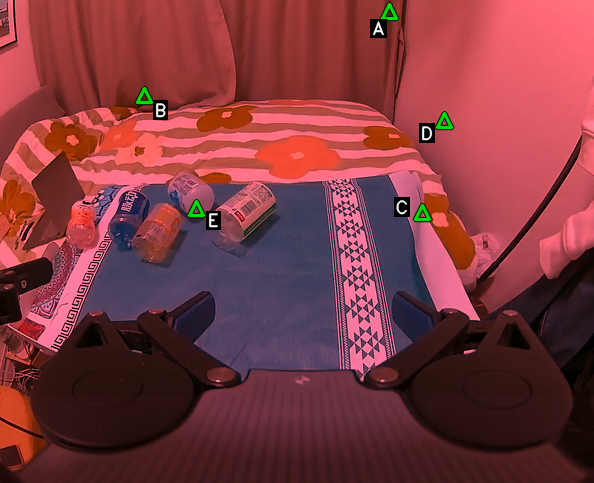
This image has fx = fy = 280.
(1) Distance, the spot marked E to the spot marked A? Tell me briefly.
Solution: About 139 cm.
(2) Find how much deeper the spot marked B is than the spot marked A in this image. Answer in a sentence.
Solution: The spot marked B is 30 cm farther back.
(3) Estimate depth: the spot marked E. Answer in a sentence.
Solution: It's 44 cm away.
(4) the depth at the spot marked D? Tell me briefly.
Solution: Roughly 95 cm.
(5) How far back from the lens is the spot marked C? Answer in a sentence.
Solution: The depth is 40 cm.
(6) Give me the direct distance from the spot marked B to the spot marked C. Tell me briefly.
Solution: ~167 cm
